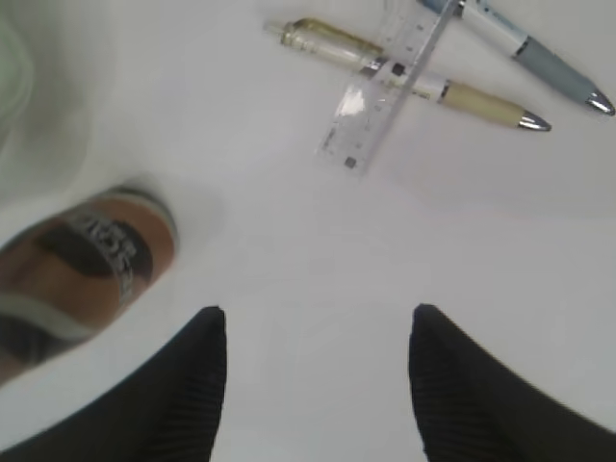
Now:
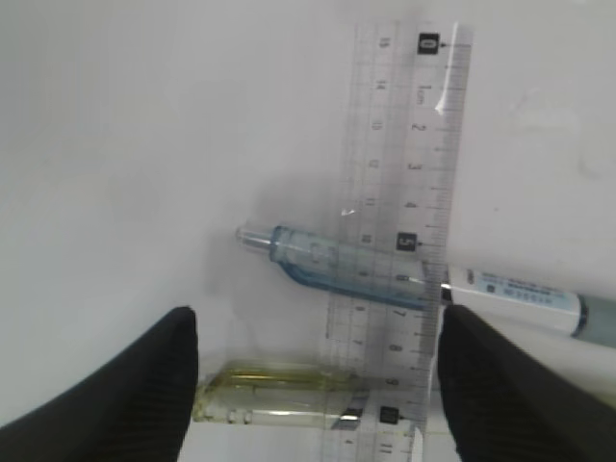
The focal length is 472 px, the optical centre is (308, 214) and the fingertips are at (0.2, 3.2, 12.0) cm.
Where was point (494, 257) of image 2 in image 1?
out of view
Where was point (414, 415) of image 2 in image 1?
[411, 73]
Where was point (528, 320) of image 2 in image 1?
[494, 39]
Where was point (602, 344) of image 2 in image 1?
[526, 67]
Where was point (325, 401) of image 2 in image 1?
[362, 56]
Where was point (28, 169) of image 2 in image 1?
out of view
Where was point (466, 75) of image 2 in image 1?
out of view
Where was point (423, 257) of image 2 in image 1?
out of view
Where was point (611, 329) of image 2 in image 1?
[533, 58]
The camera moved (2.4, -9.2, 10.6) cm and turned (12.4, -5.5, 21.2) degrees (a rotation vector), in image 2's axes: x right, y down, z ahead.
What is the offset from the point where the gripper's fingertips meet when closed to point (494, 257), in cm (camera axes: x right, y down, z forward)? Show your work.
In image 1: out of view, so can't triangulate
Depth by eye: about 13.1 cm
Right of the camera = (x - centre x) * depth / focal length = (494 - 308) * 13.1 / 472 = 5.2 cm
Down from the camera = (y - centre y) * depth / focal length = (257 - 214) * 13.1 / 472 = 1.2 cm
From the fingertips = (right, down, depth) - fingertips = (5.2, 1.2, 13.1) - (0.2, 3.2, 12.0) = (5.0, -2.0, 1.1) cm
Between the fingers? no
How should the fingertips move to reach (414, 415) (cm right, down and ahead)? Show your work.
In image 1: (411, 73)
Lens distortion: small
Corrected for the turn = (411, 73) rotated by (-12.4, 5.5, -21.2) degrees = (414, 141)
Shift in y = 141 - 415 = -274 px
Pixels from centre = 141 - 214 = -73 px
Depth = (focal length * move down - pixels from centre * move ahead) / shift = (472 * (-9.2) - (-73) * 10.6) / (-274) = (-4342.4 - (-773.8)) / (-274) = -3568.6 / (-274) = 13.0 cm
Right of the camera = (x - centre x) * depth / focal length = (414 - 308) * 13.0 / 472 = 2.9 cm
Down from the camera = (y - centre y) * depth / focal length = (415 - 214) * 13.0 / 472 = 5.5 cm
From the fingertips = (right, down, depth) - fingertips = (2.9, 5.5, 13.0) - (0.2, 3.2, 12.0) = (2.7, 2.3, 1.0) cm
Between the fingers? no
